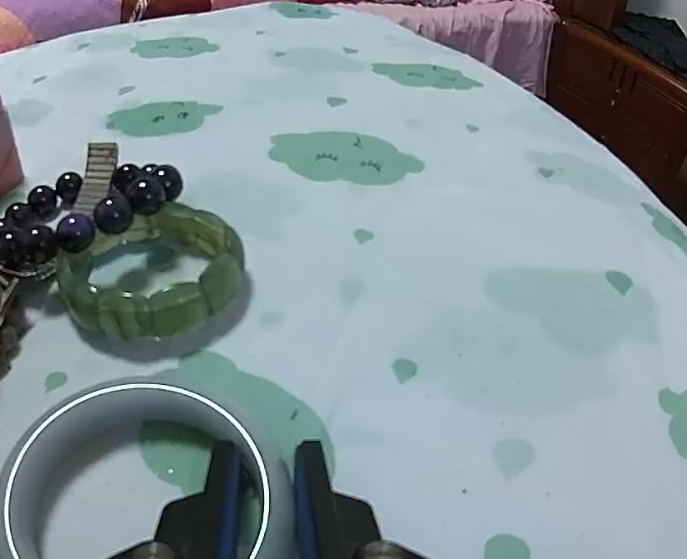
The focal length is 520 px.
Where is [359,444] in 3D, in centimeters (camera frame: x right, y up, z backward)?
(0.5, -4.2, -12.6)

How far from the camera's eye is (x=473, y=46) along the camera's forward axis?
1.211 meters

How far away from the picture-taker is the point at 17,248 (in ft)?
0.485

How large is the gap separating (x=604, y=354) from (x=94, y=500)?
6.12 inches

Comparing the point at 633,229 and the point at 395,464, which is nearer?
the point at 395,464

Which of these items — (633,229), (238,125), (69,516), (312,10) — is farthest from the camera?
(312,10)

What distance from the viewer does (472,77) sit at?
0.315m

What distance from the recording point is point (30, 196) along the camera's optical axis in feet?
0.615

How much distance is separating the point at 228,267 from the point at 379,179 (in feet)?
0.300

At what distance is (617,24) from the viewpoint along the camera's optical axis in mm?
1267

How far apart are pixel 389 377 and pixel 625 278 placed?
0.354 feet

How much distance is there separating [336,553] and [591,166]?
9.32 inches

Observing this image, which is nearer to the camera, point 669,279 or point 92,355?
point 92,355

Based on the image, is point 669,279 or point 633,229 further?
point 633,229

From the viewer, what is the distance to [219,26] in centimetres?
37.1

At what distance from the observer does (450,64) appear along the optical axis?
0.331 m

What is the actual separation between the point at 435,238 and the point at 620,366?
82 mm

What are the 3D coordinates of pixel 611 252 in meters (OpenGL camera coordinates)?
(0.110, 0.013, -0.189)

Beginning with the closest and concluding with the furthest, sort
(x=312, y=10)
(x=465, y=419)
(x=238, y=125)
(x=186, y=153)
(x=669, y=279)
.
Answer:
(x=465, y=419)
(x=669, y=279)
(x=186, y=153)
(x=238, y=125)
(x=312, y=10)

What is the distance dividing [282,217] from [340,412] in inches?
3.53

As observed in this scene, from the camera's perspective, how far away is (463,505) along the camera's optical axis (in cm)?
11.3

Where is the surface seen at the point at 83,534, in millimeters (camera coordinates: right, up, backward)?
(-60, -60, -99)

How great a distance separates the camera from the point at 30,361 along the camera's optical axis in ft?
0.447
